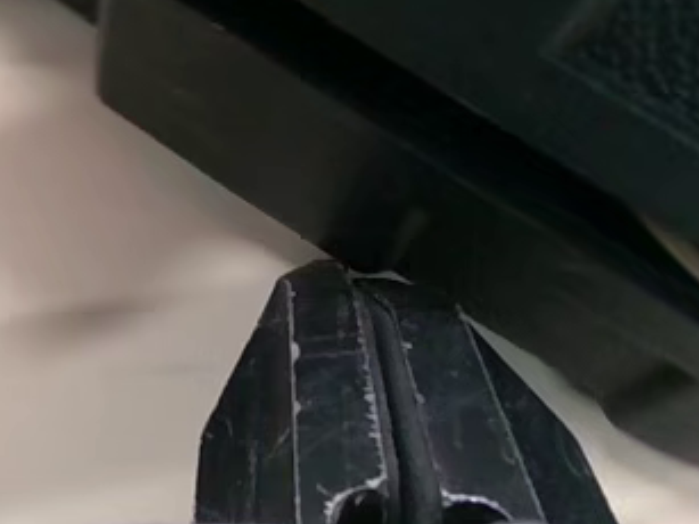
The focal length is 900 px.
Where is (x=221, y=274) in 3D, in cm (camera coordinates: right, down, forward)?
(-1.4, 0.1, 10.0)

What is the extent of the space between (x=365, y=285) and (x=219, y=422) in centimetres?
1.7

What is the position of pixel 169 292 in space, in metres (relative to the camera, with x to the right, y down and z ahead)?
(-0.020, 0.003, 0.097)

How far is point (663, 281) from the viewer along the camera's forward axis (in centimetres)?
7.5

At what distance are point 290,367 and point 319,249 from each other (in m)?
0.036

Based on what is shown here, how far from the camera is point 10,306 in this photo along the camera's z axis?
9.3 centimetres

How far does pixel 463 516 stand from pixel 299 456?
12mm

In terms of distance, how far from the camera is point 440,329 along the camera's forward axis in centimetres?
7.1

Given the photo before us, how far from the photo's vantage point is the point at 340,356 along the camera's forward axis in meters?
0.070

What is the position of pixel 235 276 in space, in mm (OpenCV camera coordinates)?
(-13, 2, 100)

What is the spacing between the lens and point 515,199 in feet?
0.247

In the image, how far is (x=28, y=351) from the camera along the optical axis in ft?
0.298

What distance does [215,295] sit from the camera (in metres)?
0.099

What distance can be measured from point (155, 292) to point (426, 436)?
44 millimetres

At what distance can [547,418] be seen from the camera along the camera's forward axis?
0.069 m

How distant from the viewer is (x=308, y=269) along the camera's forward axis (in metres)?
0.076

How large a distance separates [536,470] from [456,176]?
25 millimetres
